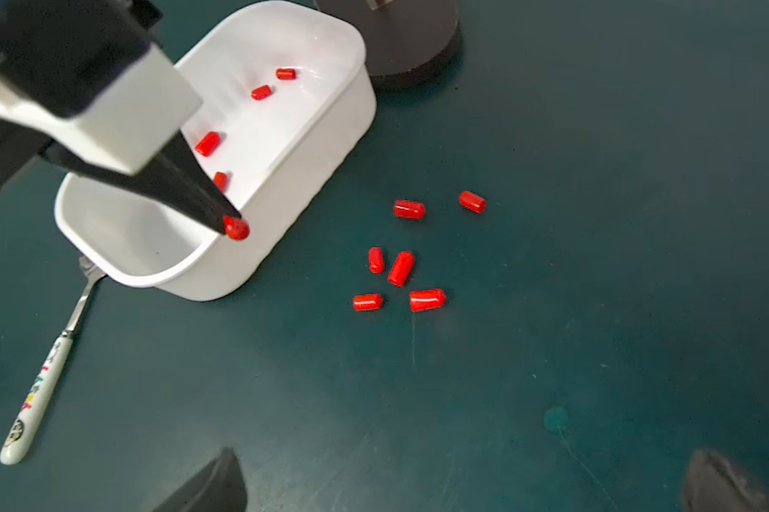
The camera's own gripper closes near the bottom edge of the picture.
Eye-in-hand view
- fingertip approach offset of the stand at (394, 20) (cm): 43.7
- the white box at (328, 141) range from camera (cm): 37.3
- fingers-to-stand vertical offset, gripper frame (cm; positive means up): 5.2
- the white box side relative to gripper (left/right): left
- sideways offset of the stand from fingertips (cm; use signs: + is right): -6.5
